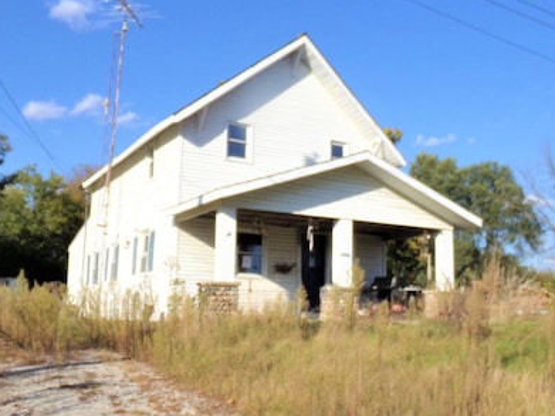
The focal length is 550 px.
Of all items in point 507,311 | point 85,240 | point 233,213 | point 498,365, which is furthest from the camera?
point 85,240

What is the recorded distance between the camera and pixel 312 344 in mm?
6351

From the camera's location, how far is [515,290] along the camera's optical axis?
745 centimetres

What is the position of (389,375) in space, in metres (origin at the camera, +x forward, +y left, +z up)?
(4.63, -0.95, -1.42)

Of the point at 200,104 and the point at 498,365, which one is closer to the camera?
the point at 498,365

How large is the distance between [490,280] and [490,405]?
8.84ft

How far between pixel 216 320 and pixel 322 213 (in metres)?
6.13

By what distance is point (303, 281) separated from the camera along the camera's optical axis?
666 inches

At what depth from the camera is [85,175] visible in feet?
144

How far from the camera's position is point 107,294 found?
11027 millimetres

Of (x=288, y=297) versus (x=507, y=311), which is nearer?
(x=507, y=311)

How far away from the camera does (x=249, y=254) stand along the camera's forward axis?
1592 cm

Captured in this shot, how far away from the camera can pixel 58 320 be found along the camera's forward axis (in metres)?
9.60

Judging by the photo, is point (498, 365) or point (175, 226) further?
point (175, 226)

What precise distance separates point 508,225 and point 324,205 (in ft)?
81.5

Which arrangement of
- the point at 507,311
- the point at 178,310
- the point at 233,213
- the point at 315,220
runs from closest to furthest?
the point at 507,311 → the point at 178,310 → the point at 233,213 → the point at 315,220

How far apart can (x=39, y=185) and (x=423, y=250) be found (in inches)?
1160

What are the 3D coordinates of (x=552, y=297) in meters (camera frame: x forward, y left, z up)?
(5.81, -2.89, -0.94)

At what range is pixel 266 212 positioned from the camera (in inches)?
541

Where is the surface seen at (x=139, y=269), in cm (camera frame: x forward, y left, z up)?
(1690, 426, -189)

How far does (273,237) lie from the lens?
16.2 meters

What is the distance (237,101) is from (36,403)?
11669mm

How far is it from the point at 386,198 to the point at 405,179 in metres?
0.72
